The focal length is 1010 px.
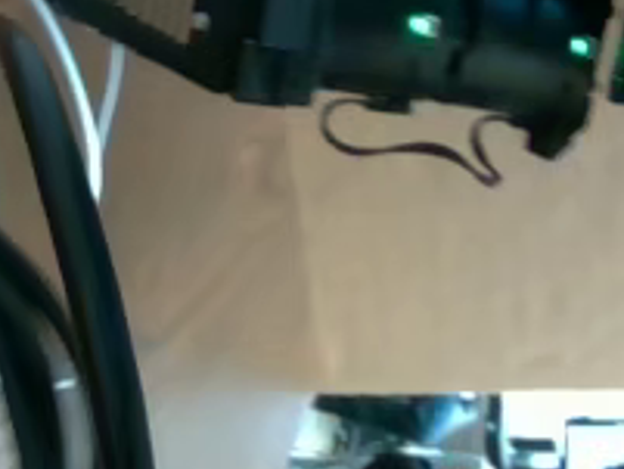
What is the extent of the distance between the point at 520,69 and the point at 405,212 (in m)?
0.571

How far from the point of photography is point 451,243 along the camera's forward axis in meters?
0.950

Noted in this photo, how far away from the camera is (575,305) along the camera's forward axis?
3.123 ft

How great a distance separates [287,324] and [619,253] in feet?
0.957

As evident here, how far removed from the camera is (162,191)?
25.09 inches

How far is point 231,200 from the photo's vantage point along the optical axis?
2.533ft

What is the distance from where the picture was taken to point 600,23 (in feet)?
1.253

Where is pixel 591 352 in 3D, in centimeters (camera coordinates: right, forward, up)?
(24.9, 96.7, -10.9)

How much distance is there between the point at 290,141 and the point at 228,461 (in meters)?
0.328

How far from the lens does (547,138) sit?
0.403 metres

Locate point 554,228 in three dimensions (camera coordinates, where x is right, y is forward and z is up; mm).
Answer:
(205, 928, 3)

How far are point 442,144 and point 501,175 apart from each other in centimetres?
5.7

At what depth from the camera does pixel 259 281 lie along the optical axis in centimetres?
82.6

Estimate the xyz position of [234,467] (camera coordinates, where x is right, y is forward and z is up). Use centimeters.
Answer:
(-5.9, 75.0, -17.5)

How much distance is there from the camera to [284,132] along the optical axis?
36.38 inches

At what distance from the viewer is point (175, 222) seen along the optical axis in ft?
2.143
